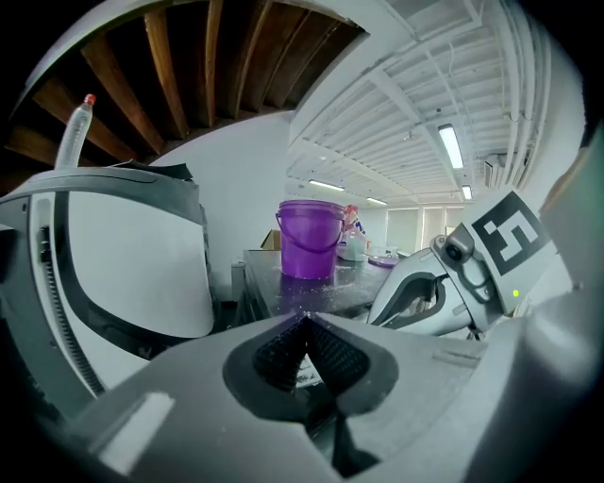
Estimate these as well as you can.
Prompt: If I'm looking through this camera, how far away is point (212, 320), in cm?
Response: 34.0 centimeters

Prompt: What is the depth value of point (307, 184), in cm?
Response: 415.8 centimeters

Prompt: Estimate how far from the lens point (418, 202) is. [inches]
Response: 170.8 inches

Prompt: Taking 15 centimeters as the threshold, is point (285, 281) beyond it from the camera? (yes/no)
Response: Yes

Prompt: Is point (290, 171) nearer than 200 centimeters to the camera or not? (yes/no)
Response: No

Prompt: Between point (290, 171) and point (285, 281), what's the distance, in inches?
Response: 150.1 inches

